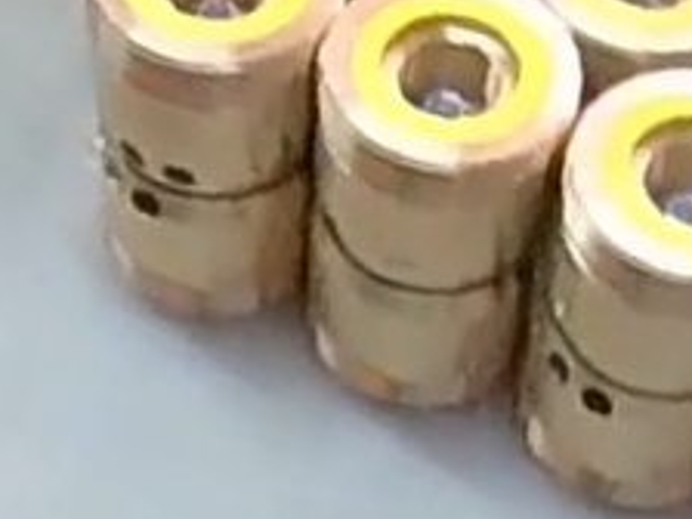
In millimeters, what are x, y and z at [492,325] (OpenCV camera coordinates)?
(25, 11, 329)

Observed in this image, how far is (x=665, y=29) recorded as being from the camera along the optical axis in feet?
1.007

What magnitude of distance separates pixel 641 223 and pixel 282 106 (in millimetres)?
62

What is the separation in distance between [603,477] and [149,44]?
0.107 metres

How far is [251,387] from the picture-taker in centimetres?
34.6

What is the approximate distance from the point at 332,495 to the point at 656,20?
0.099 metres

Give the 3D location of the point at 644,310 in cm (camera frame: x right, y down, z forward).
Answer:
(4.6, 0.8, 29.0)

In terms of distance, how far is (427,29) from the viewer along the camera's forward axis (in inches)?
11.99

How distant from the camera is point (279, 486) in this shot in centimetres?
33.3

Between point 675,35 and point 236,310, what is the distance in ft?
0.330

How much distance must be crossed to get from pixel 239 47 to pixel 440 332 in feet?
0.203

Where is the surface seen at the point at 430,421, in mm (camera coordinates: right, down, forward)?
(15, 29, 345)

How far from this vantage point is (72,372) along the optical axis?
34.9 cm

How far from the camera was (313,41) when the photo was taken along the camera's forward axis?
0.303 meters

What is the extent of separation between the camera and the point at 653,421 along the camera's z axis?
311 millimetres

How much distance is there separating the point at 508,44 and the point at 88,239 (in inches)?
3.91

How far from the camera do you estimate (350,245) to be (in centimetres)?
31.4

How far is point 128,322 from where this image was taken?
354 mm
